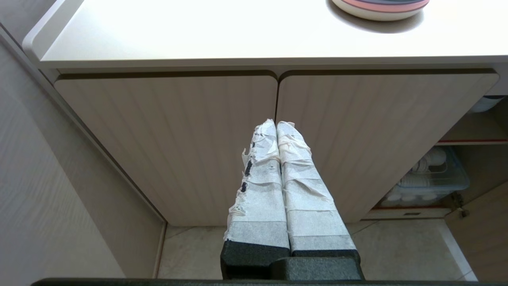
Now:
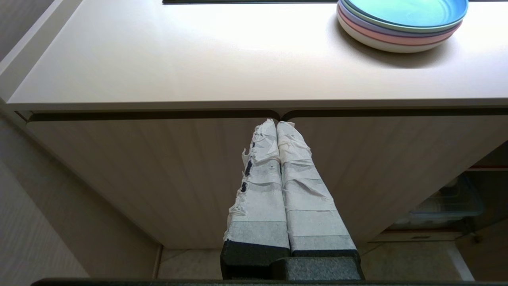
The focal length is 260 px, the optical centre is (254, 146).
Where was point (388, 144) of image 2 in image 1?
[374, 104]
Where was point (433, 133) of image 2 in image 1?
[413, 93]
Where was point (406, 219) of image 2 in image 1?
[398, 195]
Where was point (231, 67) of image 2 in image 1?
[234, 32]
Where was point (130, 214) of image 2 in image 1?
[138, 184]
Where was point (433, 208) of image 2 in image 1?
[422, 183]
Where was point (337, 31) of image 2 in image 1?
[328, 4]
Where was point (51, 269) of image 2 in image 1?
[71, 223]
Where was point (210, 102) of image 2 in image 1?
[217, 60]
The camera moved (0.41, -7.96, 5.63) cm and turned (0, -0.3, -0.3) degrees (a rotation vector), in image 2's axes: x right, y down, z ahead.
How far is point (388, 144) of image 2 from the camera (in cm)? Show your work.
In image 1: (374, 104)
Lens distortion: small
Without the rotation = (374, 104) rotated by (0, 0.3, 0.3) degrees = (376, 105)
Shift in y = 105 - 144 = -39 px
Pixels from centre = 105 - 146 = -41 px
Depth = (focal length * move down - pixels from centre * move ahead) / shift = (260 * (-7.96) - (-41) * 5.63) / (-39) = (-2069.6 - (-230.83)) / (-39) = -1838.77 / (-39) = 47.1 cm
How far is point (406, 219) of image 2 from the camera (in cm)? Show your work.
In image 1: (398, 195)
Lens distortion: small
Without the rotation = (398, 195) rotated by (0, 0.3, 0.3) degrees = (400, 196)
Shift in y = 196 - 219 = -23 px
Pixels from centre = 196 - 146 = 50 px
Depth = (focal length * move down - pixels from centre * move ahead) / shift = (260 * (-7.96) - 50 * 5.63) / (-23) = (-2069.6 - 281.5) / (-23) = -2351.1 / (-23) = 102.2 cm
